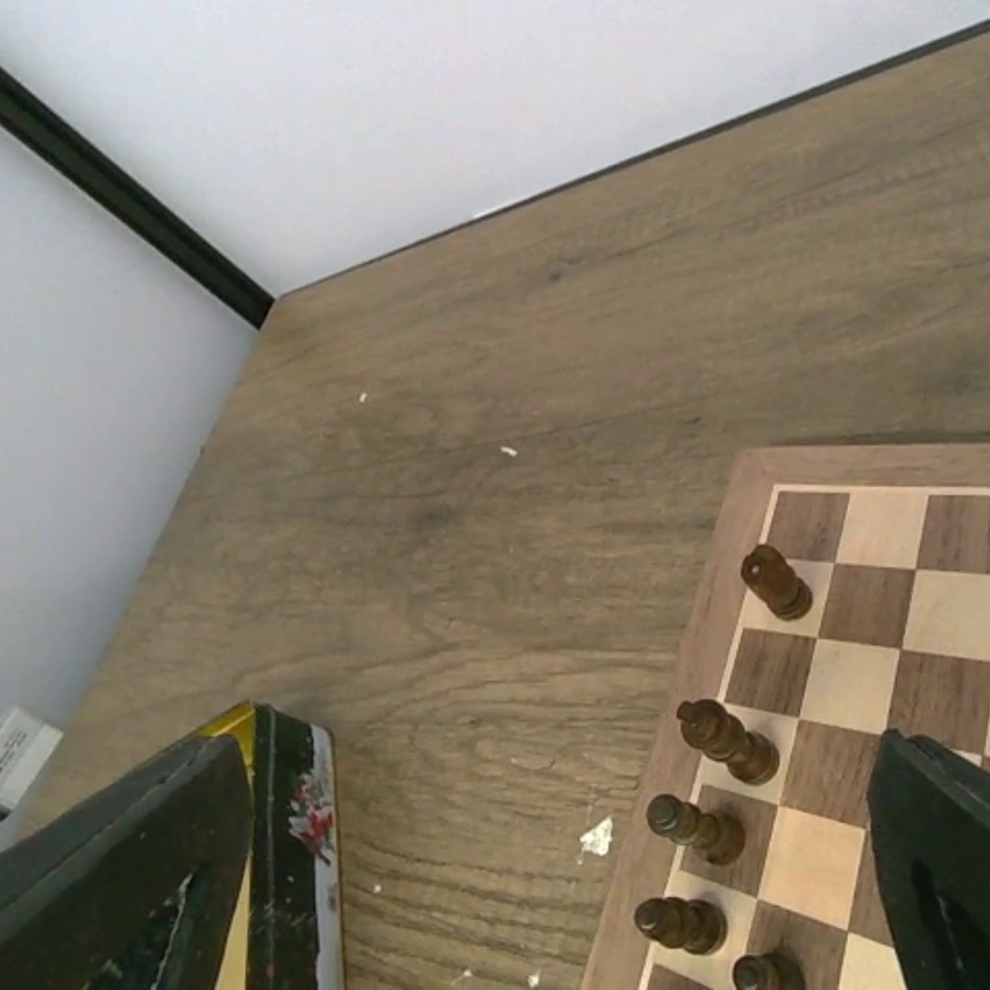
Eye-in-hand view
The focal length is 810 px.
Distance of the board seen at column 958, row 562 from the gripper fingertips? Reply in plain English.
About 23.6 centimetres.
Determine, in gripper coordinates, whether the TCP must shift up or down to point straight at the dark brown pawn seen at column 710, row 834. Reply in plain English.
The gripper should go down.
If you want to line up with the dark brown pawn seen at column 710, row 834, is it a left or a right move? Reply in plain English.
Right, as far as I can tell.
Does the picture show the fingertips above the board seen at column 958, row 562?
No.
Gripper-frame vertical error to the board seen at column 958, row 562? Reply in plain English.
It's 6.9 centimetres down.
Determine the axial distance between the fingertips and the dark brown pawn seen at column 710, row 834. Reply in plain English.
Around 12.0 centimetres to go.
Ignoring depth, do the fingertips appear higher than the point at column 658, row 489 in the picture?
No.
